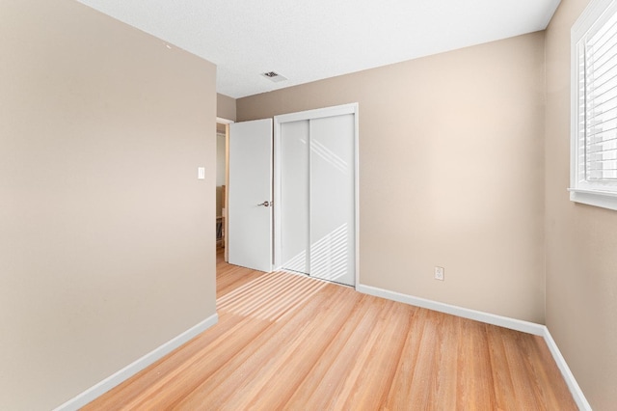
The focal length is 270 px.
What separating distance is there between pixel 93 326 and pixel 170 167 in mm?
1139

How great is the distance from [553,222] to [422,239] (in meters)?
0.99

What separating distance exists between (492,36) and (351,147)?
153 centimetres

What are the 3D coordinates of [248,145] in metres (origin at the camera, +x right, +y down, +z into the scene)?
(-0.83, -0.83, 3.75)

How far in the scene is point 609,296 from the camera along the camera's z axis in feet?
4.11

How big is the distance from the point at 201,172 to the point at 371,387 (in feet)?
6.69

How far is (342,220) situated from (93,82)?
251cm

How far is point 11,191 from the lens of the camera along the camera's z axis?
51.8 inches

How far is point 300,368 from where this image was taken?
6.04 feet

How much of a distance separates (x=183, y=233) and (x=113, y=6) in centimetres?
158

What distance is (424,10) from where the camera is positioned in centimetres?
186

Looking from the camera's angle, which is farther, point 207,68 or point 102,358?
point 207,68

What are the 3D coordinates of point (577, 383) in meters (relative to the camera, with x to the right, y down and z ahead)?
(1.53, 1.01, 1.54)

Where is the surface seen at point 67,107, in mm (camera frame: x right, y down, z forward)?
(-1345, -547, 1520)

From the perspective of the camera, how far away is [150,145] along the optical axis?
1.94 m

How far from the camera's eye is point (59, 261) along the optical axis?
4.90 ft

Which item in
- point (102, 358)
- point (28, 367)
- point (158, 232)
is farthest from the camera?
point (158, 232)

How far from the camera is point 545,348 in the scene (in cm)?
201

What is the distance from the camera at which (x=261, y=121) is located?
360cm

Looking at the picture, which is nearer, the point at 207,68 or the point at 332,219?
the point at 207,68

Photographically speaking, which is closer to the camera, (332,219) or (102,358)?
(102,358)

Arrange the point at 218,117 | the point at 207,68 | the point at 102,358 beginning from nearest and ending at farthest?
the point at 102,358 < the point at 207,68 < the point at 218,117

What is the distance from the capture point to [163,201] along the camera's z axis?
2039 millimetres
